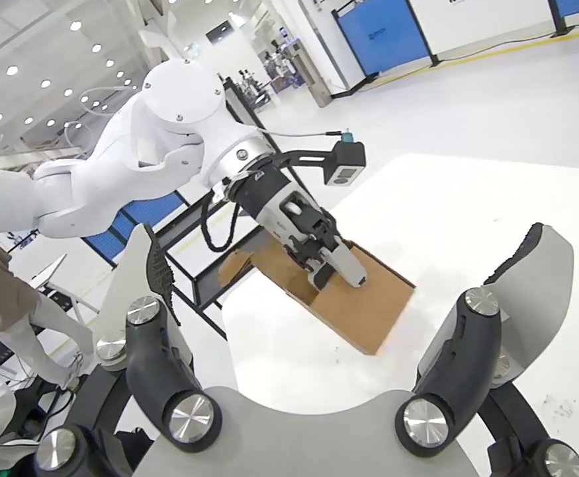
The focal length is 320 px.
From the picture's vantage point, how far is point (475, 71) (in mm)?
2549

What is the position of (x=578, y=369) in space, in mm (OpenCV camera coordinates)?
(254, 120, 257)

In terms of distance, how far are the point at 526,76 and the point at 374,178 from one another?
2.109m

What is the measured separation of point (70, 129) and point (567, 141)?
599.8 centimetres

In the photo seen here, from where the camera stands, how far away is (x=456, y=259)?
0.437 metres

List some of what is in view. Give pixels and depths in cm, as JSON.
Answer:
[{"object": "carton", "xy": [367, 312], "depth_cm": 35.9}]

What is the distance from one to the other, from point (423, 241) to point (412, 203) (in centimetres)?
11.9

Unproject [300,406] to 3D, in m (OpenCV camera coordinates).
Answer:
(0.012, 0.218, 0.428)

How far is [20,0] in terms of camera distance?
3.601 m

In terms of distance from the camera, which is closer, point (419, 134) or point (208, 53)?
point (419, 134)

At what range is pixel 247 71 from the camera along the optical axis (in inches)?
200.50

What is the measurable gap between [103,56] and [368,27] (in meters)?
4.239

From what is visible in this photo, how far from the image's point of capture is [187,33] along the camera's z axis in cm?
504.7

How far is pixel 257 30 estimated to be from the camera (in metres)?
4.922

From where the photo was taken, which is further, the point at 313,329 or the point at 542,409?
the point at 313,329

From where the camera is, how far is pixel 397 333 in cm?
41.3

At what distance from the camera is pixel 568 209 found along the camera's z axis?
369 mm

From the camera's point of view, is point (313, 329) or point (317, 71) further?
point (317, 71)
